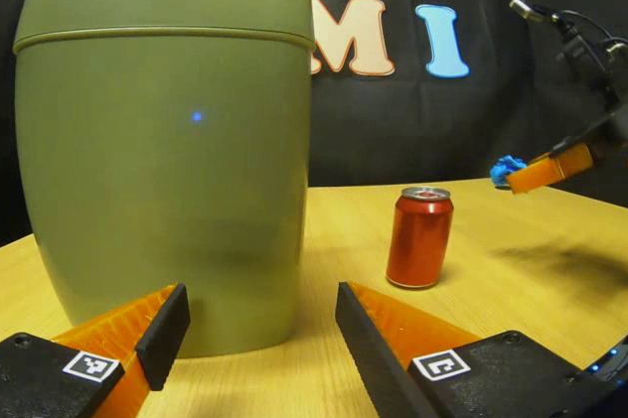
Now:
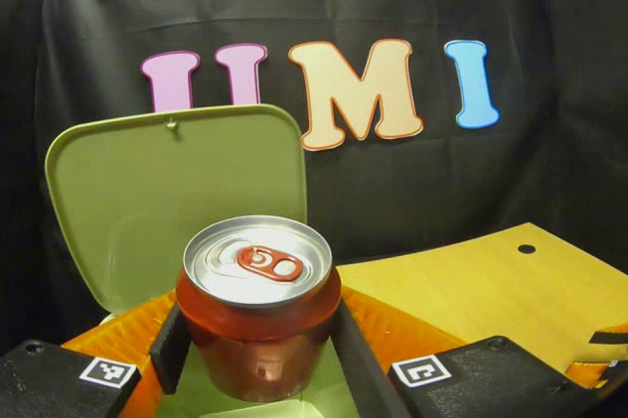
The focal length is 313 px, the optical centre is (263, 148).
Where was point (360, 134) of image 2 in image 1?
[335, 66]
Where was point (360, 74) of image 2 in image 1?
[337, 20]
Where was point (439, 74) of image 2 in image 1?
[410, 29]
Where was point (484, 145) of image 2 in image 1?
[455, 93]
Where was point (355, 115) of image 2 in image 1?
[331, 51]
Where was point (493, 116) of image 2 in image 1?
[463, 70]
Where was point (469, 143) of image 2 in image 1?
[439, 89]
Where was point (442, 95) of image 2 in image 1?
[413, 46]
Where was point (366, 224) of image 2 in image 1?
[339, 153]
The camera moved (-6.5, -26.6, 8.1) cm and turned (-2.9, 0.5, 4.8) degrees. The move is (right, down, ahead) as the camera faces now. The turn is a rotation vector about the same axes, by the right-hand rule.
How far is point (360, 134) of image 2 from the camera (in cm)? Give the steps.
Match in image 1: (335, 66)
Lens distortion: too large to triangulate
Depth: about 72.6 cm
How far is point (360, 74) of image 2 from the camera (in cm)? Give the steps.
Match in image 1: (337, 20)
Lens distortion: too large to triangulate
Depth: about 71.1 cm
